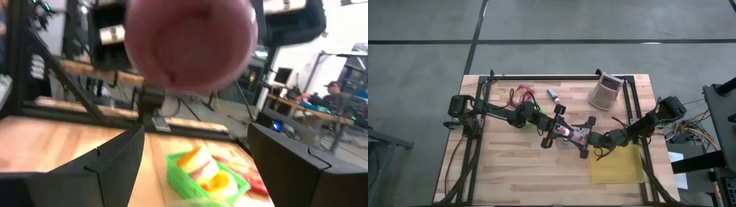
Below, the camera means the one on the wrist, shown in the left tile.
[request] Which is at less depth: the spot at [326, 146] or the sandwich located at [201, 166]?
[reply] The sandwich located at [201, 166]
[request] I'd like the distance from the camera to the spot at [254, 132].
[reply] 98 millimetres
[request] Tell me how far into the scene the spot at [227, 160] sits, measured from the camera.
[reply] 543 millimetres
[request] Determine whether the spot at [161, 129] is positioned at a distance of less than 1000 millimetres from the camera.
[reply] Yep
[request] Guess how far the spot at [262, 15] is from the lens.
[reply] 136 millimetres
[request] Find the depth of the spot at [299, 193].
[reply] 67 millimetres
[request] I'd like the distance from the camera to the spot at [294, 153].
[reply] 69 millimetres
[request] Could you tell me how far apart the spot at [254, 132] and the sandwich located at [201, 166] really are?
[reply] 296 millimetres
